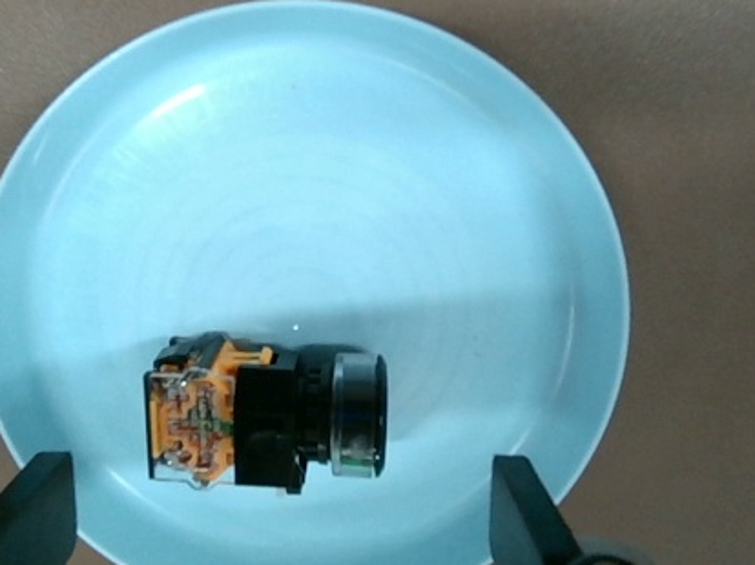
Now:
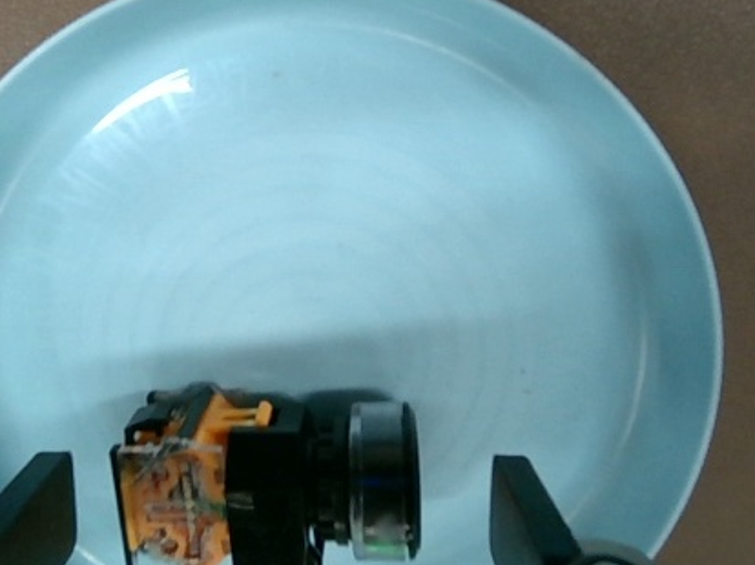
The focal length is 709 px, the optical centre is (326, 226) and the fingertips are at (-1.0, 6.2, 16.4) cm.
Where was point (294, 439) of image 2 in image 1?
[289, 376]
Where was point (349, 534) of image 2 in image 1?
[328, 454]
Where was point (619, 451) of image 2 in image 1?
[549, 405]
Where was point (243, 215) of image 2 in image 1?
[258, 197]
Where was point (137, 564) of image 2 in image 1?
[157, 470]
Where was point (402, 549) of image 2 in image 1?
[369, 467]
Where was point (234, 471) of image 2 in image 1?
[240, 398]
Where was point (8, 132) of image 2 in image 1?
[76, 120]
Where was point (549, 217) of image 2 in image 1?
[504, 218]
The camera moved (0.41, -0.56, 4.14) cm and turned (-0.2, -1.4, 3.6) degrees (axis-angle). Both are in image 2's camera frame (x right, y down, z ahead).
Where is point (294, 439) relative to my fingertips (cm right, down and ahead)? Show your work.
Same point in image 1: (289, 376)
Lens distortion: small
Without the rotation = (289, 376) rotated by (0.2, 1.4, -3.6) degrees = (316, 375)
Disparity in y = 375 − 439 = -64 px
Pixels from centre = 375 − 226 = 149 px
Depth = (focal length × move down − pixels from centre × move ahead) / disparity = (709 × (-0.56) − 149 × 4.14) / (-64) = (-397.04 − 616.86) / (-64) = -1013.9 / (-64) = 15.8 cm
Right of the camera = (x − centre x) × depth / focal length = (294 − 326) × 15.8 / 709 = -0.7 cm
Down from the camera = (y − centre y) × depth / focal length = (439 − 226) × 15.8 / 709 = 4.7 cm
From the fingertips = (right, down, depth) − fingertips = (-0.7, 4.7, 15.8) − (-1.0, 6.2, 16.4) = (0.3, -1.5, -0.6) cm
Is that point where the fingertips would close? maybe
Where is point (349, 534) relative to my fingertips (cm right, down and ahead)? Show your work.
Same point in image 1: (328, 454)
Lens distortion: small
Without the rotation = (328, 454) rotated by (0.2, 1.4, -3.6) degrees = (360, 450)
Disparity in y = 450 − 534 = -84 px
Pixels from centre = 450 − 226 = 224 px
Depth = (focal length × move down − pixels from centre × move ahead) / disparity = (709 × (-0.56) − 224 × 4.14) / (-84) = (-397.04 − 927.36) / (-84) = -1324.4 / (-84) = 15.8 cm
Right of the camera = (x − centre x) × depth / focal length = (349 − 326) × 15.8 / 709 = 0.5 cm
Down from the camera = (y − centre y) × depth / focal length = (534 − 226) × 15.8 / 709 = 6.9 cm
From the fingertips = (right, down, depth) − fingertips = (0.5, 6.9, 15.8) − (-1.0, 6.2, 16.4) = (1.5, 0.7, -0.6) cm
Is that point where the fingertips would close? yes
